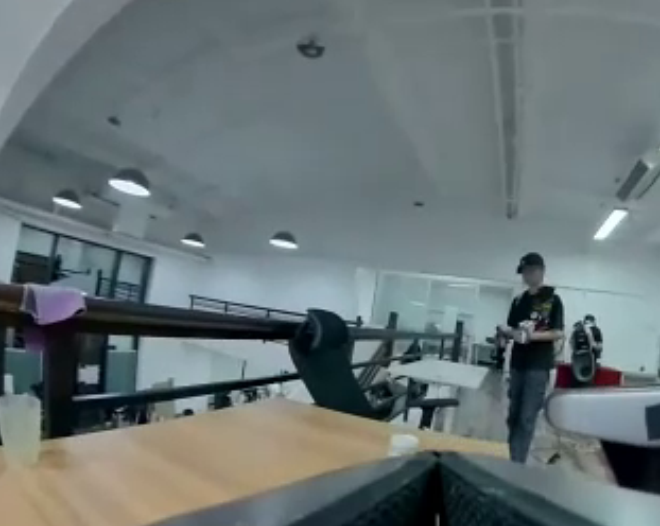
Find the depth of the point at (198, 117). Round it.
172 inches.
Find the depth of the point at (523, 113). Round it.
103 inches.
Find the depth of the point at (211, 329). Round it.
40 inches.
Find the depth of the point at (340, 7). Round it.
93 inches.
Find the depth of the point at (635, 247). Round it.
147 inches.
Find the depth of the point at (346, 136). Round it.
165 inches.
